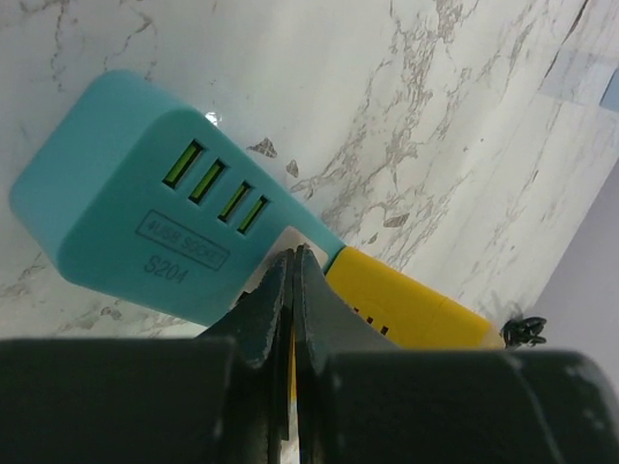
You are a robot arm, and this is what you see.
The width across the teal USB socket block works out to 0.048 meters.
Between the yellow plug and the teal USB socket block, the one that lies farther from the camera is the yellow plug.
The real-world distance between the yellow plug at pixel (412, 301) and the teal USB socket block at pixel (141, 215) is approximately 0.100 meters.
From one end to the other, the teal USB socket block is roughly 0.068 meters.
